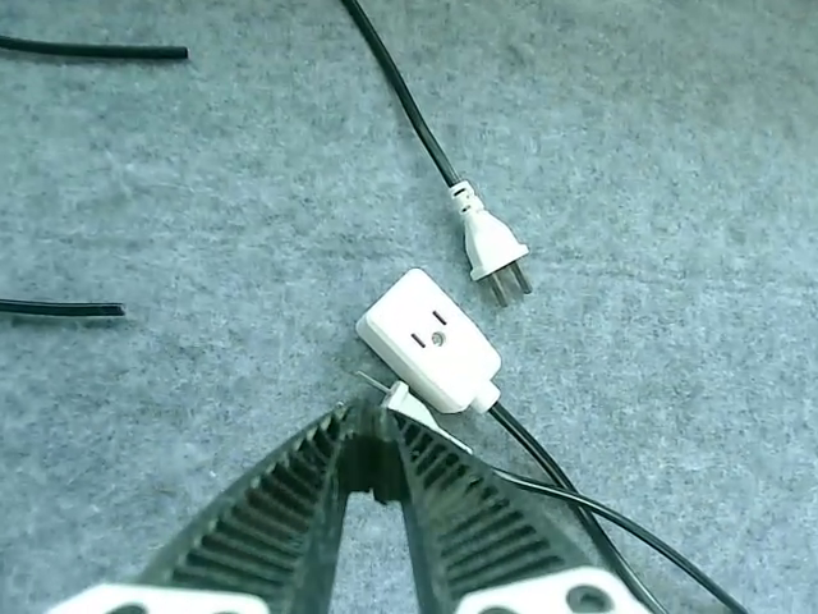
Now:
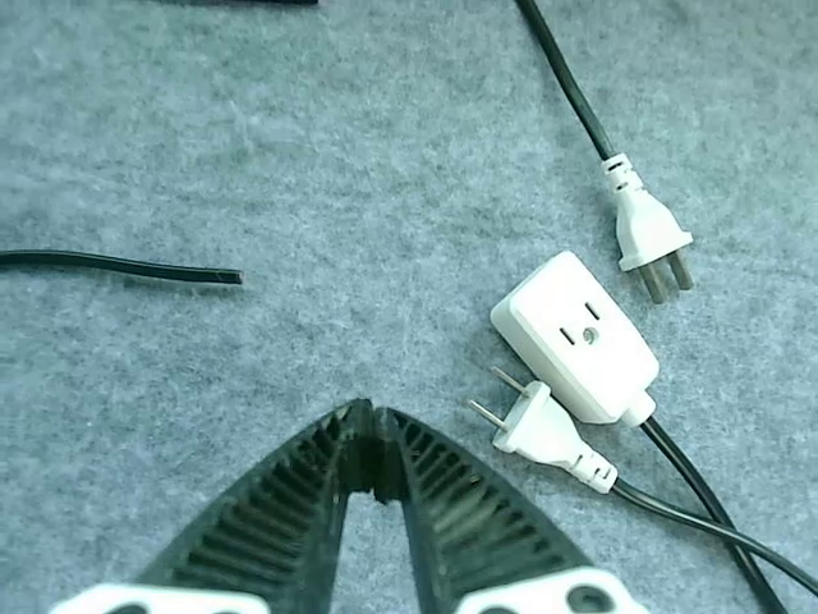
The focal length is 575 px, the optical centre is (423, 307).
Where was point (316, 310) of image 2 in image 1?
[196, 333]
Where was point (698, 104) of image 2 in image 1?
[535, 134]
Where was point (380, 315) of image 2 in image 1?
[256, 333]
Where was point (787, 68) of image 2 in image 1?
[611, 99]
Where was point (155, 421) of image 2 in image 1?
[48, 444]
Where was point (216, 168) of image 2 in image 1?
[96, 212]
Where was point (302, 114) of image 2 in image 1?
[176, 159]
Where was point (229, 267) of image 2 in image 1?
[112, 301]
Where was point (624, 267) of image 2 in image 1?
[474, 278]
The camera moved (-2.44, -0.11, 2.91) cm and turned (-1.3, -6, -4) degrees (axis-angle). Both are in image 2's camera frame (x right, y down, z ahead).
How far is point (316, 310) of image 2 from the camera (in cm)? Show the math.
In image 1: (196, 333)
Lens distortion: small
With the camera's turn undone = (196, 333) rotated by (1.3, 6, 4) degrees = (262, 306)
Shift in x = 262 - 316 = -54 px
Pixels from centre = 262 - 423 = -161 px
Depth = (focal length · move right - pixels from centre · move ahead) / shift = (575 · (-2.44) - (-161) · 2.91) / (-54) = (-1403 - (-468.51)) / (-54) = -934.49 / (-54) = 17.3 cm
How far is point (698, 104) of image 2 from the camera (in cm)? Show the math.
In image 1: (535, 134)
Lens distortion: small
With the camera's turn undone = (535, 134) rotated by (1.3, 6, 4) degrees = (613, 125)
Shift in x = 613 - 698 = -85 px
Pixels from centre = 613 - 423 = 190 px
Depth = (focal length · move right - pixels from centre · move ahead) / shift = (575 · (-2.44) - 190 · 2.91) / (-85) = (-1403 - 552.9) / (-85) = -1955.9 / (-85) = 23.0 cm
